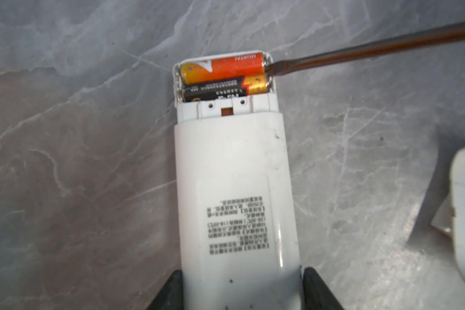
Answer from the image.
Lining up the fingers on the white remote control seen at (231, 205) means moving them 0.5 cm to the left and 3.2 cm up.
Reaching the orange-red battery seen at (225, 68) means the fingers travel 0.8 cm to the left, 8.1 cm up and 5.1 cm forward.
